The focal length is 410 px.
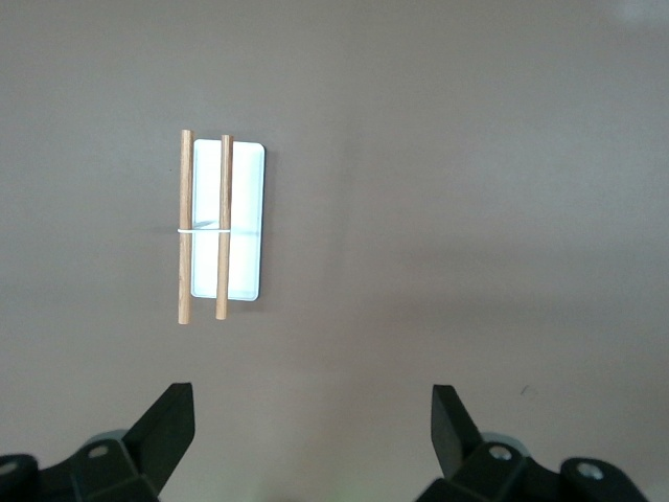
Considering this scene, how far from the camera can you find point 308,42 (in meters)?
0.592

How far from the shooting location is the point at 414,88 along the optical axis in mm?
602

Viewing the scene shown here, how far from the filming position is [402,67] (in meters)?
0.598

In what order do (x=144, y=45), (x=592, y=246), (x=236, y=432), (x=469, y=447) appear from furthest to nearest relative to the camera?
(x=236, y=432)
(x=592, y=246)
(x=144, y=45)
(x=469, y=447)

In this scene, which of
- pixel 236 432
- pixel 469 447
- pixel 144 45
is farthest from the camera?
pixel 236 432

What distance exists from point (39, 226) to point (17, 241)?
4.3 centimetres

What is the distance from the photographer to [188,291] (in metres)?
0.520

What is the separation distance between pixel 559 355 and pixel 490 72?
1.514 feet

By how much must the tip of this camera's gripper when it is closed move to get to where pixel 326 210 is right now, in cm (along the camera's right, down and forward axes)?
(-0.7, -13.1, 46.2)

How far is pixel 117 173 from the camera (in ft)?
2.024

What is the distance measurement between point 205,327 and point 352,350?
241mm

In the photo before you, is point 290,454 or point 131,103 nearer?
point 131,103

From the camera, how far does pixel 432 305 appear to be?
0.649 m

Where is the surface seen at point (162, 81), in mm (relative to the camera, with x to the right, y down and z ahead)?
(-261, -260, 598)

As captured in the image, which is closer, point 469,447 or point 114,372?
point 469,447

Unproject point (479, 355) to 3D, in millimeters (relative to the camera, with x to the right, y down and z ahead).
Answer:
(232, 163, 661)

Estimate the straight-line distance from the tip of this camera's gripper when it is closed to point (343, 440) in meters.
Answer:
0.575

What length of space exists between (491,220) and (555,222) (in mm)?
101

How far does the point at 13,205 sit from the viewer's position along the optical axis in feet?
2.042

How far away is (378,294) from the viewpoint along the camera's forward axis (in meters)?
0.646

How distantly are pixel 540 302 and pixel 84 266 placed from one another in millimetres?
732

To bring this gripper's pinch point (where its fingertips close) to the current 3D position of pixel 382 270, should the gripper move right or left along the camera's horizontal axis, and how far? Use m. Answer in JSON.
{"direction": "right", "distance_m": 0.080}

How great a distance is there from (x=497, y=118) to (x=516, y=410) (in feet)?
1.559

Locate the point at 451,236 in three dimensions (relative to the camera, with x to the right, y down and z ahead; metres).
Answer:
(0.177, -0.029, 0.633)

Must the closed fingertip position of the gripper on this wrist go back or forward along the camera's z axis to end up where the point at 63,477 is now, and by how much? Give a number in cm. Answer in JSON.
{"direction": "back", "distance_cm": 6.2}

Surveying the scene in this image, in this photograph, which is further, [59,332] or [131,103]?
[59,332]

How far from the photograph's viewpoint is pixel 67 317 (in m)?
0.648
